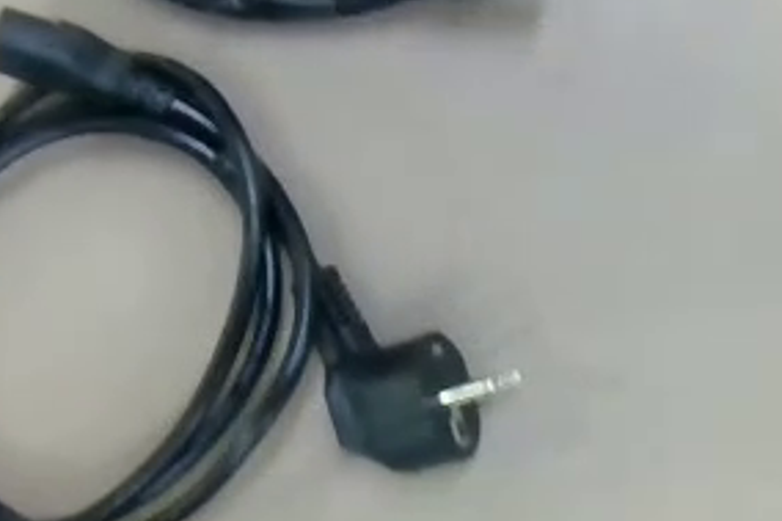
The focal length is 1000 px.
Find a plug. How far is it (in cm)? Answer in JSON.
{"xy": [406, 403], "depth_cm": 27.1}
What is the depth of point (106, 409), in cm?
30.1
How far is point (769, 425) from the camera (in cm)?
30.4
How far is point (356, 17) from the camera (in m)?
0.281
